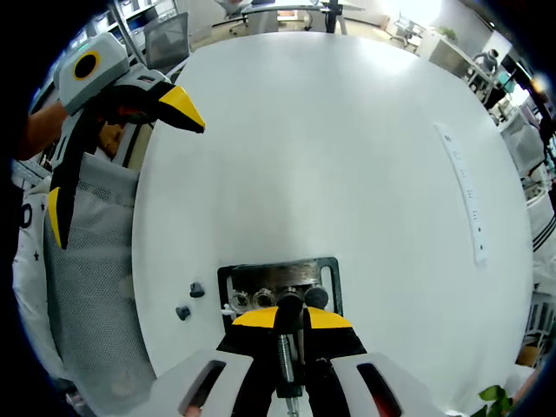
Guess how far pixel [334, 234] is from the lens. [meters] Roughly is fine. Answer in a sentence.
Pixel [334, 234] lies at roughly 0.21 m from the camera.
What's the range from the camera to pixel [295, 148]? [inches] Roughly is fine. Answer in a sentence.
Pixel [295, 148] has a depth from the camera of 9 in.
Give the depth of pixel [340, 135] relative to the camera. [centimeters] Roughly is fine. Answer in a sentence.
From the lens, pixel [340, 135] is about 24 cm away.
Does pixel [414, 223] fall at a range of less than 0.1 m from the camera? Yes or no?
no
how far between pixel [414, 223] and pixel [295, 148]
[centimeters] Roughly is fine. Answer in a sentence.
In the real scene, pixel [414, 223] and pixel [295, 148] are separated by 20 cm, point to point.
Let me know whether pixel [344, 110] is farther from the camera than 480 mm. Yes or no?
no
